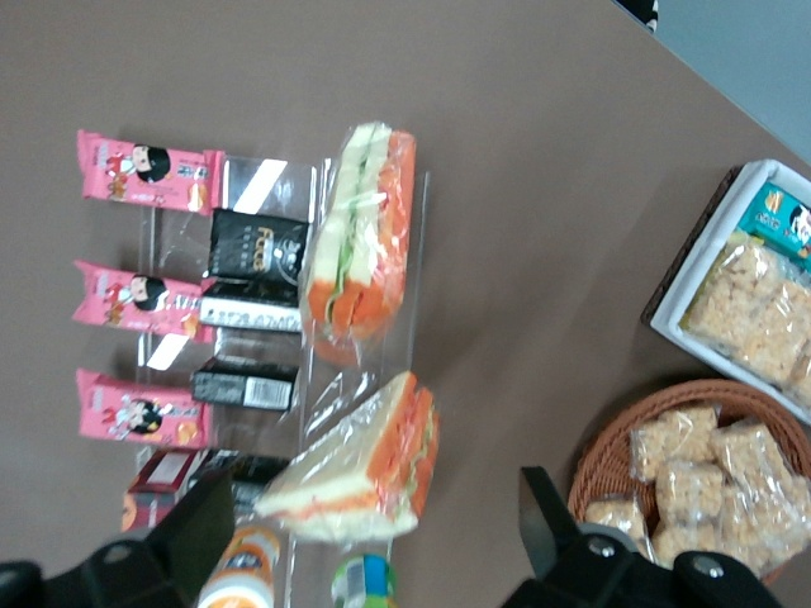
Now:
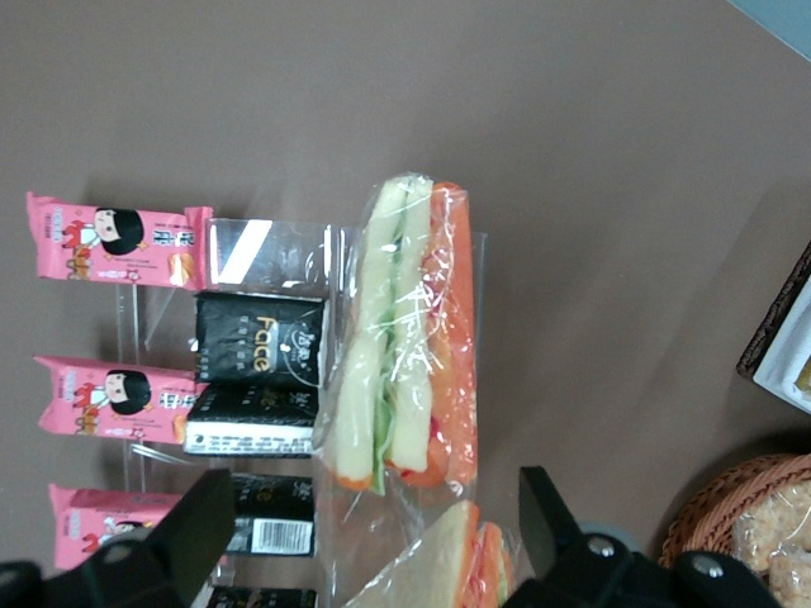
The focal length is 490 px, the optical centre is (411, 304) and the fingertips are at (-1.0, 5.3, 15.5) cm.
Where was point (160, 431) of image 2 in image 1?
[171, 326]
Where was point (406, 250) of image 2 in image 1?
[368, 166]
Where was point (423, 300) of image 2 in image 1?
[378, 197]
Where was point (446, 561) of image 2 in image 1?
[388, 408]
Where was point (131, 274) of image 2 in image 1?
[157, 198]
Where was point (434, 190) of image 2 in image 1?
[391, 133]
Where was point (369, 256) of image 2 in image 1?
[343, 168]
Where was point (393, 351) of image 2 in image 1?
[355, 222]
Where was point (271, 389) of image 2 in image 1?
[265, 284]
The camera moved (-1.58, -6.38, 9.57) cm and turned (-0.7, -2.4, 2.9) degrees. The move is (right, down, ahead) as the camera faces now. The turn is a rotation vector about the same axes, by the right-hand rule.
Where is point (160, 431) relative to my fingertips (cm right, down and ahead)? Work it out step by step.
Same point in image 1: (171, 326)
Lens distortion: small
Without the rotation = (171, 326) rotated by (0.7, 2.4, -2.9) degrees = (197, 331)
Disparity in y = 331 − 431 = -100 px
Pixels from centre = 331 − 304 = 27 px
Depth = (focal length × move down − pixels from centre × move ahead) / disparity = (490 × (-6.38) − 27 × 9.57) / (-100) = (-3126.2 − 258.39) / (-100) = -3384.59 / (-100) = 33.8 cm
Right of the camera ≈ -17.4 cm
Down from the camera ≈ 8.9 cm
From the fingertips = (right, down, depth) − fingertips = (-17.4, 8.9, 33.8) − (-1.0, 5.3, 15.5) = (-16.4, 3.6, 18.3) cm
Between the fingers? no
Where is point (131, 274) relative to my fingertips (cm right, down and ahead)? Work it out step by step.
Same point in image 1: (157, 198)
Lens distortion: small
Without the rotation = (157, 198) rotated by (0.7, 2.4, -2.9) degrees = (177, 206)
Disparity in y = 206 − 274 = -68 px
Pixels from centre = 206 − 304 = -98 px
Depth = (focal length × move down − pixels from centre × move ahead) / disparity = (490 × (-6.38) − (-98) × 9.57) / (-68) = (-3126.2 − (-937.86)) / (-68) = -2188.34 / (-68) = 32.2 cm
Right of the camera ≈ -18.6 cm
Down from the camera ≈ -2.0 cm
From the fingertips = (right, down, depth) − fingertips = (-18.6, -2.0, 32.2) − (-1.0, 5.3, 15.5) = (-17.6, -7.3, 16.7) cm
Between the fingers? no
